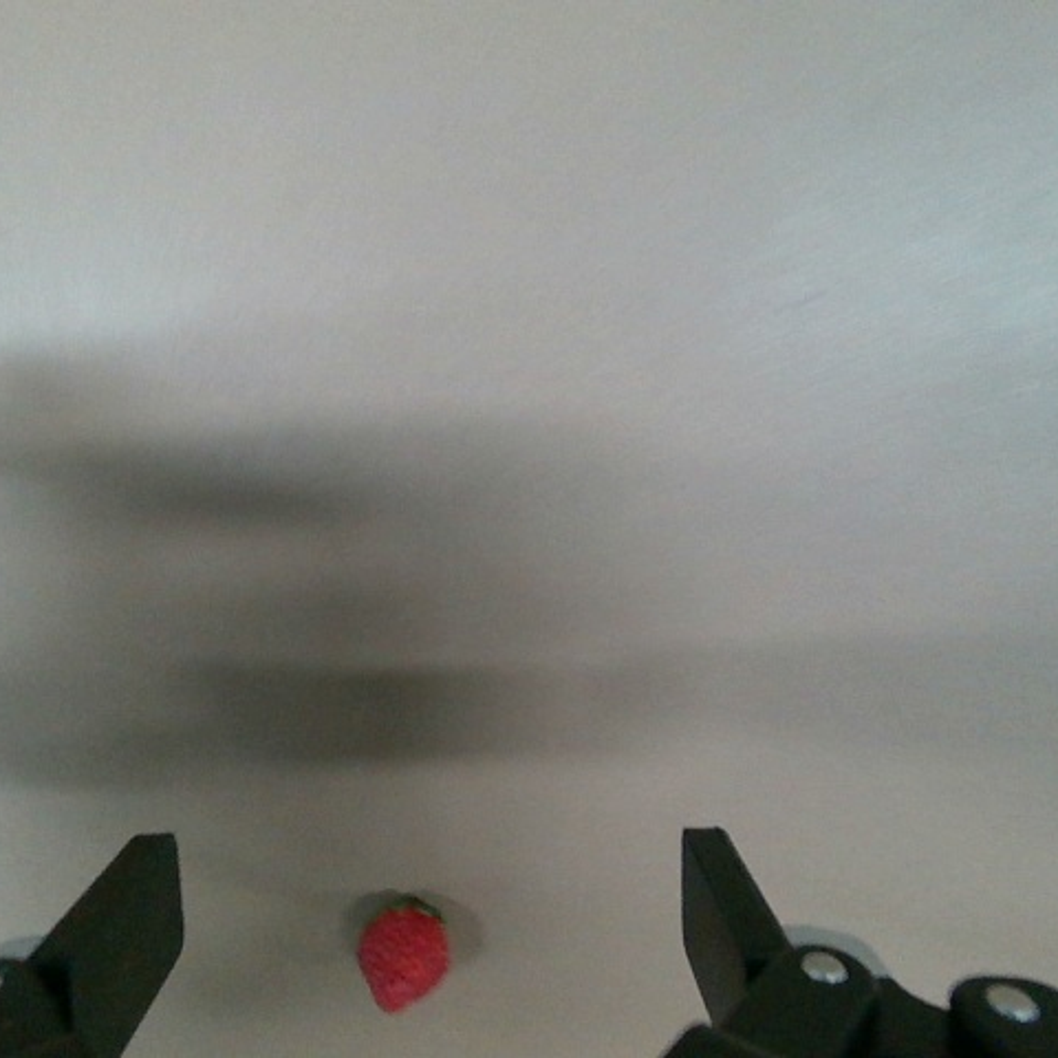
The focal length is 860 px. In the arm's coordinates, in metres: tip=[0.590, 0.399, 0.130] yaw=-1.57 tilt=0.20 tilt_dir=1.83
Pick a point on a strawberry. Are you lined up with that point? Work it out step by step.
Strawberry: at (402, 953)
Spot straight below the gripper: (527, 646)
Offset right in the picture: about -0.043 m
Offset up in the picture: about -0.108 m
Picture right, in the arm's axes = (cos(yaw), sin(yaw)) = (cos(-1.57), sin(-1.57)) = (0.001, -1.000)
Picture up, in the arm's axes = (-sin(yaw), cos(yaw)) = (1.000, 0.001)
Move = offset right * picture right + offset up * picture up = -0.043 * (0.001, -1.000) + (-0.108) * (1.000, 0.001) = (-0.108, 0.043) m
Target = tip + move = (0.590, 0.399) + (-0.108, 0.043) = (0.482, 0.442) m
Distance to move = sqrt((-0.108)^2 + 0.043^2) = 0.116 m
Lined up (within 0.02 m)? 0.116 >= 0.02, so no
